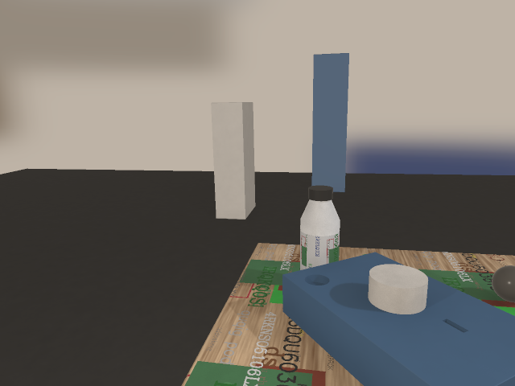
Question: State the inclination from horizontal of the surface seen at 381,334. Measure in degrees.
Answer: 0 degrees

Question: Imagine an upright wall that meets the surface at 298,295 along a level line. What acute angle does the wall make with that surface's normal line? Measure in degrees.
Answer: 90 degrees

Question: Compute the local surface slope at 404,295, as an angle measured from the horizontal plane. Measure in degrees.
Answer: 90 degrees

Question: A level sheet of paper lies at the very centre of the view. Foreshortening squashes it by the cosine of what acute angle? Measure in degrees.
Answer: 77 degrees

